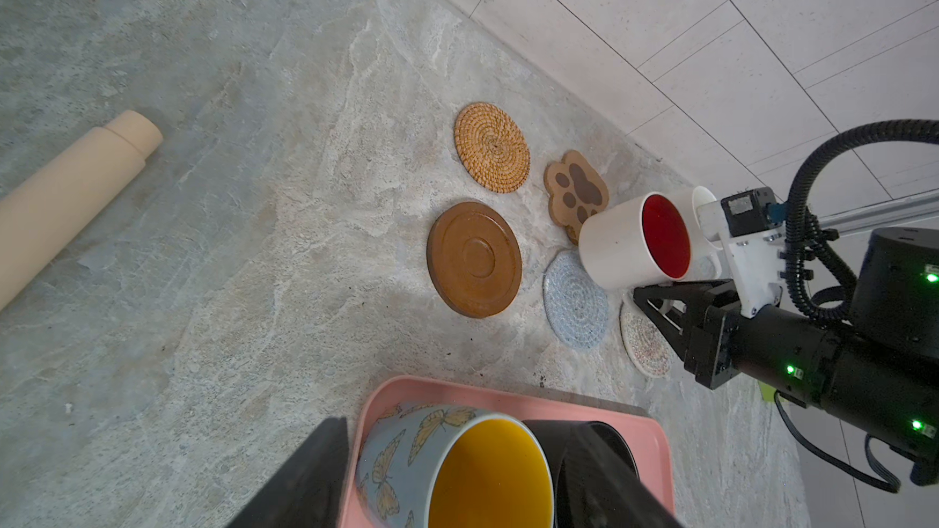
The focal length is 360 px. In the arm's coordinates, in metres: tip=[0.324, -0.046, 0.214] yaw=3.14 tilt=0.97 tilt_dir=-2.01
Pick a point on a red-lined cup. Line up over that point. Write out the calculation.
Red-lined cup: pixel (634, 241)
Where the gripper would land: (301, 405)
Error right in the picture: about 0.274 m
Error up in the picture: about 0.133 m
Picture right, in the arm's axes = (cos(yaw), sin(yaw)) = (cos(3.14), sin(3.14)) = (-1.000, 0.002)
Picture up, in the arm's axes = (-sin(yaw), cos(yaw)) = (-0.002, -1.000)
Move = error right * picture right + error up * picture up = 0.274 * (-1.000, 0.002) + 0.133 * (-0.002, -1.000) = (-0.274, -0.132) m
New position = tip + move = (0.324, -0.046) + (-0.274, -0.132) = (0.050, -0.178) m
Distance to move = sqrt((-0.274)^2 + (-0.132)^2) = 0.304 m
Already lined up (within 0.02 m)? 0.304 >= 0.02, so no
